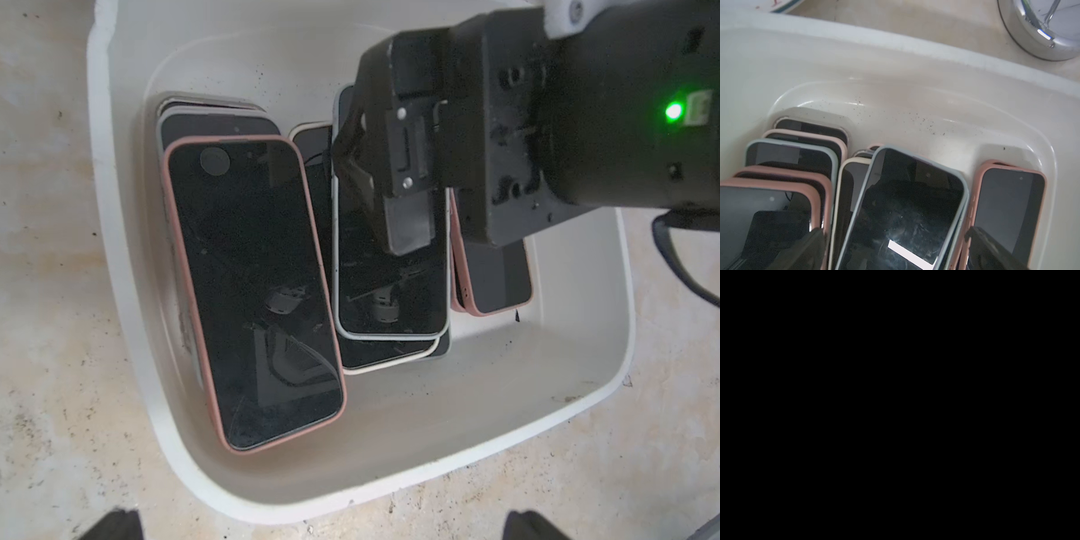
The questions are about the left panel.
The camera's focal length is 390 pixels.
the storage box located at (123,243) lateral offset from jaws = Left 7 centimetres.
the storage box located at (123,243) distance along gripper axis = 9 centimetres.
